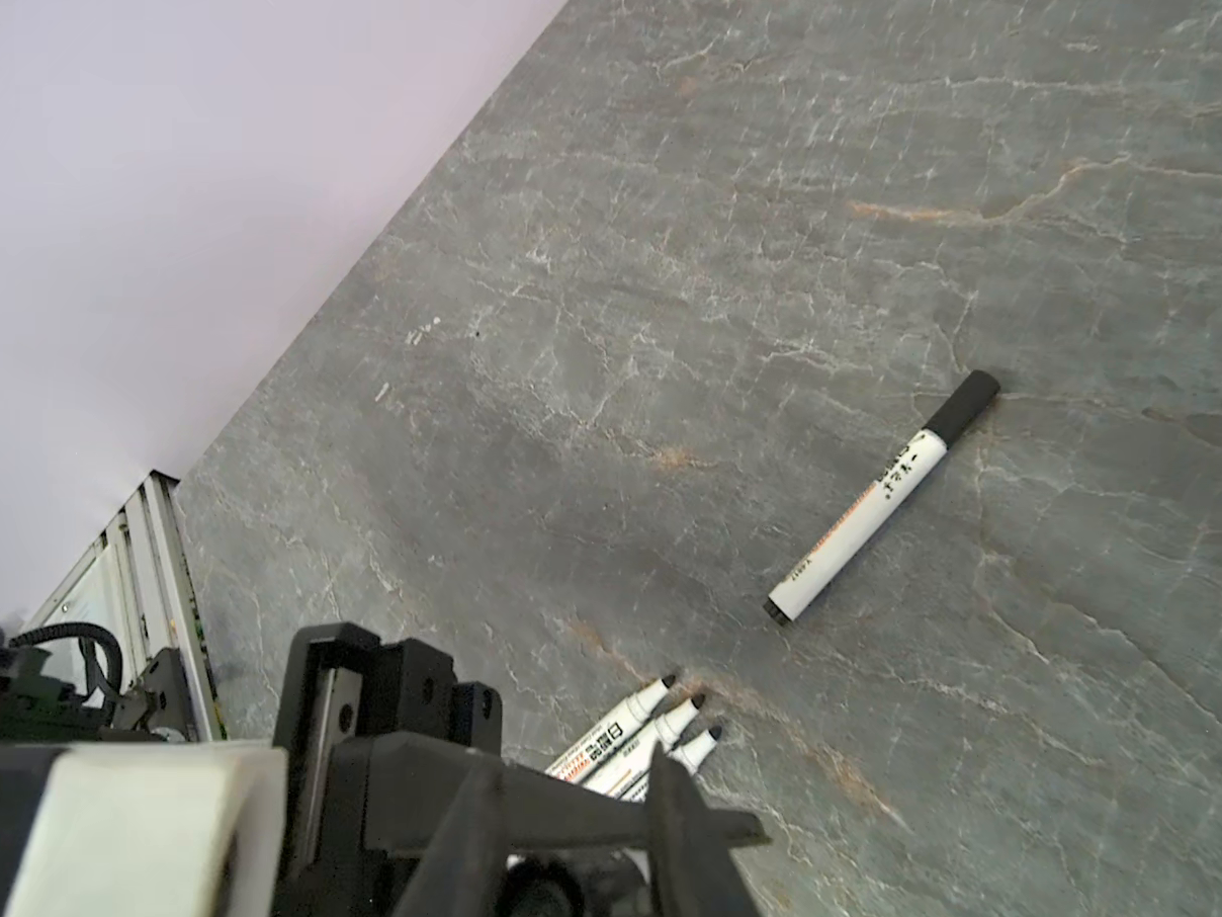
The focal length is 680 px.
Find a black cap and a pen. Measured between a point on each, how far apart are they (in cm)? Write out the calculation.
Black cap: pixel (973, 393), depth: about 29.6 cm
Pen: pixel (920, 455), depth: about 29.6 cm
Gap across the image: about 3.5 cm
Depth gap = 29.6 - 29.6 = 0.0 cm
Total distance = sqrt(gap across the image^2 + depth gap^2) = sqrt(3.5^2 + 0.0^2) = 3.5 cm
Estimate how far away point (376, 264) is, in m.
0.633
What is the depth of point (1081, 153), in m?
0.328
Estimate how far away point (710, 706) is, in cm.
31.1
